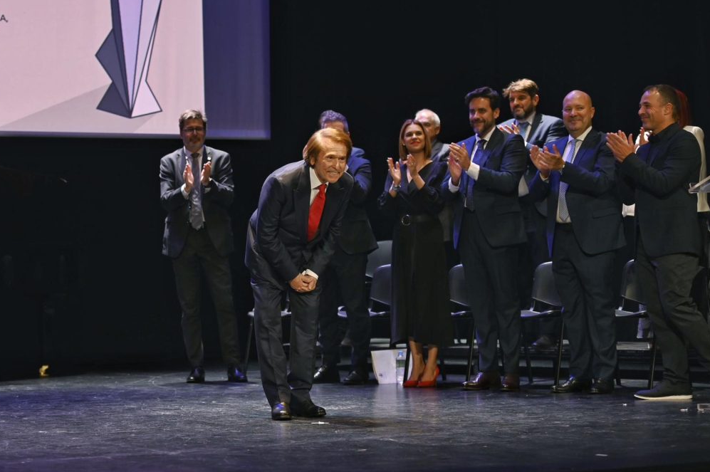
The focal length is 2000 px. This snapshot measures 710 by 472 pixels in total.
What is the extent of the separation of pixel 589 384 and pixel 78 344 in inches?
202

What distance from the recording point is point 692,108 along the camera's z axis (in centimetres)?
1314

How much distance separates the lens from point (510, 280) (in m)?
10.4

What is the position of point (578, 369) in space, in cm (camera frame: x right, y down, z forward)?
(115, 68, 1025)

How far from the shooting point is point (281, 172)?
27.3 feet

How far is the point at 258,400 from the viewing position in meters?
9.84

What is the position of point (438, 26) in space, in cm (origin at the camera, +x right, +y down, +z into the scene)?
(63, -157, 1502)

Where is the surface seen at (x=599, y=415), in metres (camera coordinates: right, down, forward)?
(1.03, 0.76, 8.44)

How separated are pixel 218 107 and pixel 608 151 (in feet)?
15.1

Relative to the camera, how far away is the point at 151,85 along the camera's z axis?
1347 cm

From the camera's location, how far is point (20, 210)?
536 inches

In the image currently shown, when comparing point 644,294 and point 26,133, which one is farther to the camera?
point 26,133

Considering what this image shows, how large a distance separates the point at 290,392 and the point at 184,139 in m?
3.31

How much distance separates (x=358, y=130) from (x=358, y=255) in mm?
3974

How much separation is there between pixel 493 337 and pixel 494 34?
4622mm

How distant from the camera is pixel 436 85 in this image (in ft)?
49.5

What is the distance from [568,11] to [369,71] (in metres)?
1.77

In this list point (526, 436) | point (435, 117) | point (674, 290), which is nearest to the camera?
point (526, 436)

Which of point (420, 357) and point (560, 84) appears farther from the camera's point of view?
point (560, 84)

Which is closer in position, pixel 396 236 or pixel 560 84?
pixel 396 236

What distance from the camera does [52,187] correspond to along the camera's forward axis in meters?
12.9

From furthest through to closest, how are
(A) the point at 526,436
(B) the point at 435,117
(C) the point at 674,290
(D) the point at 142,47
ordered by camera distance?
(D) the point at 142,47
(B) the point at 435,117
(C) the point at 674,290
(A) the point at 526,436

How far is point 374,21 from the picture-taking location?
49.5ft
